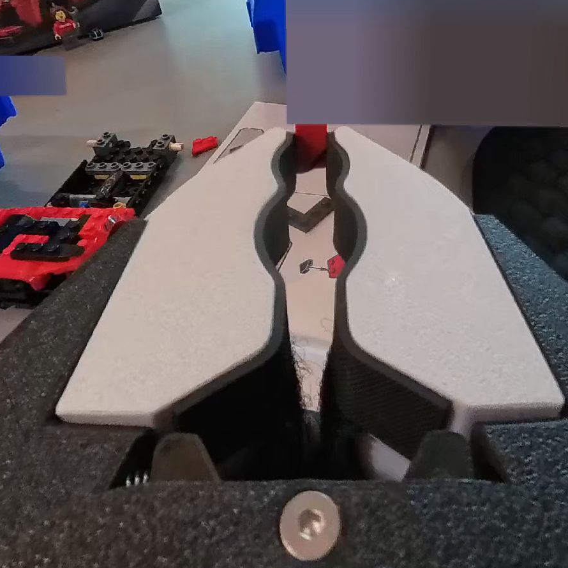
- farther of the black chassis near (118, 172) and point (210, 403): the black chassis near (118, 172)
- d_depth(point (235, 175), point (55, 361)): 1.1 inches
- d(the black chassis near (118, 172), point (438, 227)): 10.0 inches
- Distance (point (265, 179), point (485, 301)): 1.9 inches
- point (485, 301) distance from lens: 3.1 inches
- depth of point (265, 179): 4.1 inches
